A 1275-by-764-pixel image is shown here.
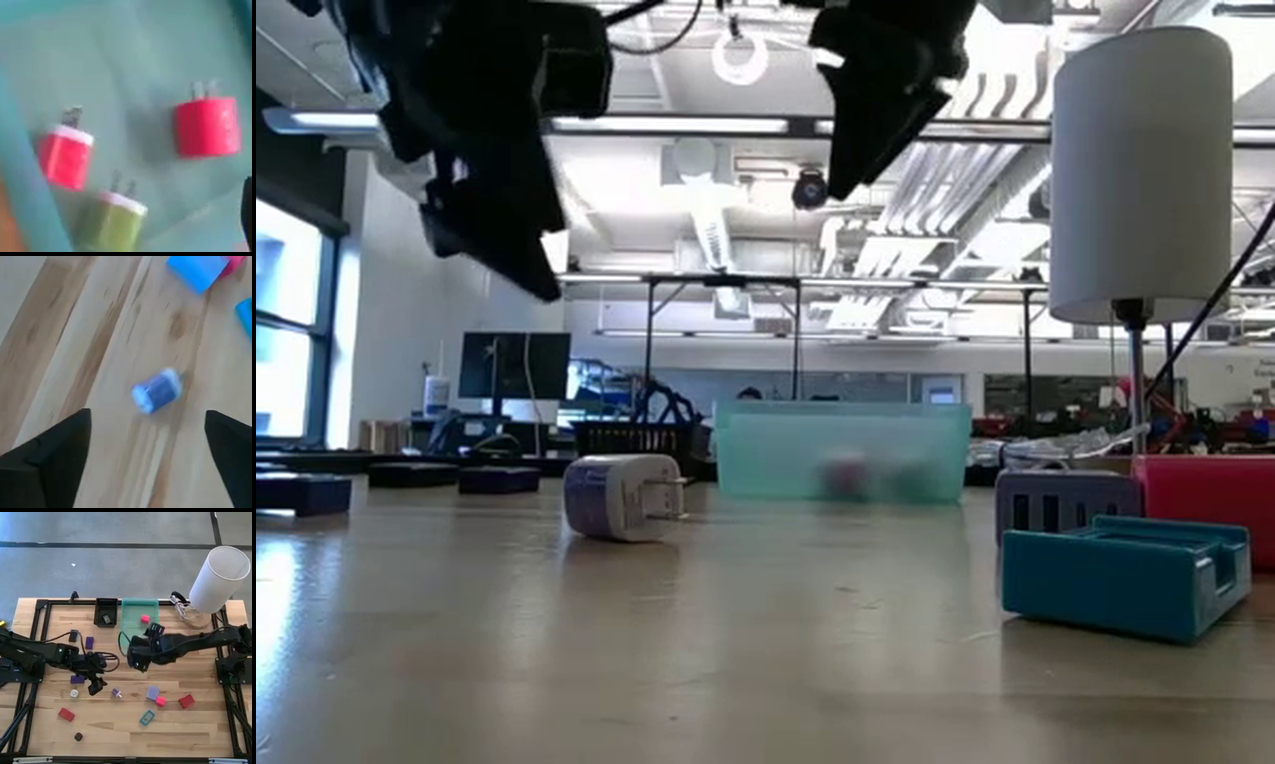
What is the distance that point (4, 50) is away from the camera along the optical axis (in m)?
0.314

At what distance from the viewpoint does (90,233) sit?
31.2cm

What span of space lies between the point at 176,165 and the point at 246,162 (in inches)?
2.70

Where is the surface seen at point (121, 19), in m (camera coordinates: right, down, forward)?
(-0.004, -0.076, 0.366)

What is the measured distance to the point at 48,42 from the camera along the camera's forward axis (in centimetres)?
33.2

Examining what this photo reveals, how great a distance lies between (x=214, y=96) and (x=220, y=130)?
0.056 meters

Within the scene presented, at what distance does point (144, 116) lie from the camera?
1.205 feet

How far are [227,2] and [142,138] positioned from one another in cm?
14.5

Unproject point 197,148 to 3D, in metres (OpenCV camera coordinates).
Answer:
(0.048, 0.015, 0.363)

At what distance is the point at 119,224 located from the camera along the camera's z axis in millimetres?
308

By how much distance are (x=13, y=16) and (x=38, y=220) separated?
0.414 ft

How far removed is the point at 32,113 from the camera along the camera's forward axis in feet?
1.047

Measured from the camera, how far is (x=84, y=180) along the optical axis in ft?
1.094

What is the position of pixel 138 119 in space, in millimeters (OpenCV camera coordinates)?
(8, -5, 364)

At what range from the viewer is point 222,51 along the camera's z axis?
0.417 m

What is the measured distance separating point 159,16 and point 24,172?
0.588 ft

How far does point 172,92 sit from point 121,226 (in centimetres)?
11.8

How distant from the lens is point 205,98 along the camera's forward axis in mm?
359
